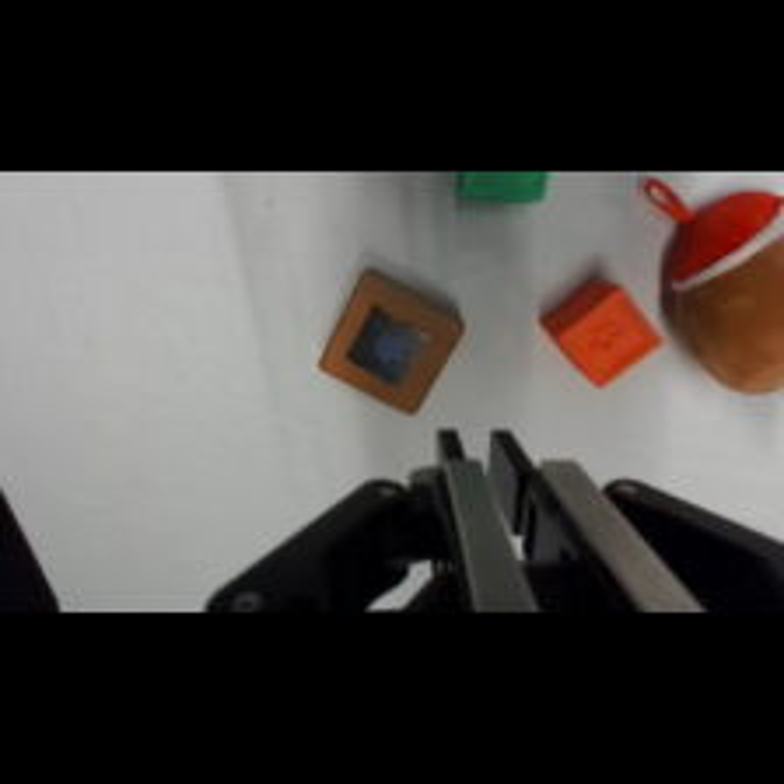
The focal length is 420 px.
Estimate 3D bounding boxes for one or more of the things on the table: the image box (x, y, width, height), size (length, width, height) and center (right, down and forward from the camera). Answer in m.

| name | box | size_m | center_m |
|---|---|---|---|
| orange cube | [542, 280, 120, 108] | [0.063, 0.059, 0.050] | [0.160, -0.048, 0.337] |

